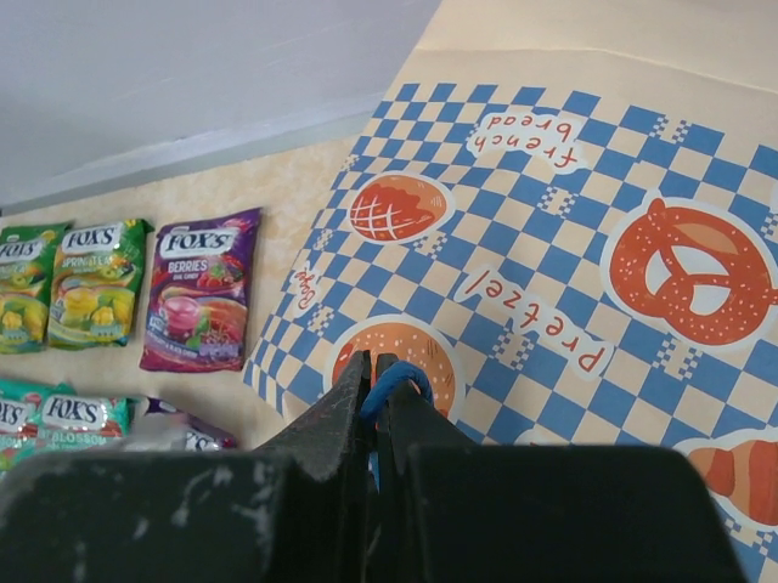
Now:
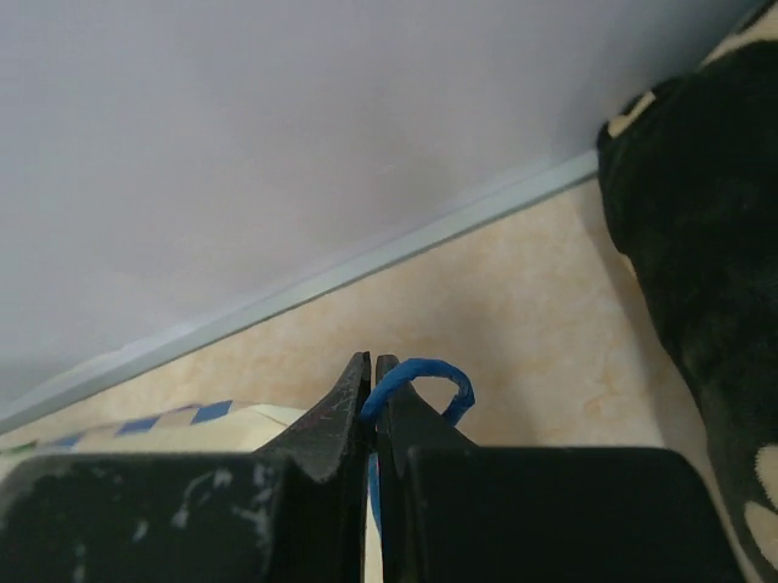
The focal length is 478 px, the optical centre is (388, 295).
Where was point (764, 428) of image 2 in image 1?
out of view
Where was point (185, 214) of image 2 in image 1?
out of view
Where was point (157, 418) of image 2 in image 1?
[217, 217]
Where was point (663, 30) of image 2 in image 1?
out of view
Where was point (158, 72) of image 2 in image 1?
out of view
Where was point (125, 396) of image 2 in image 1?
[184, 190]
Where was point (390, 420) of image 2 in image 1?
on the gripper
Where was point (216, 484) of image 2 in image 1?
on the gripper
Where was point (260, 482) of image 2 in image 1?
on the gripper
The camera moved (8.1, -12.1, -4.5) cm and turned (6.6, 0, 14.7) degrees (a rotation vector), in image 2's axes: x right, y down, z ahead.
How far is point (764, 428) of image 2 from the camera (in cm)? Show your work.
Same point in image 1: out of view, so can't triangulate
Depth ≈ 21.2 cm
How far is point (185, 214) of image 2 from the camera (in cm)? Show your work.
Same point in image 1: out of view, so can't triangulate
Depth ≈ 37.5 cm
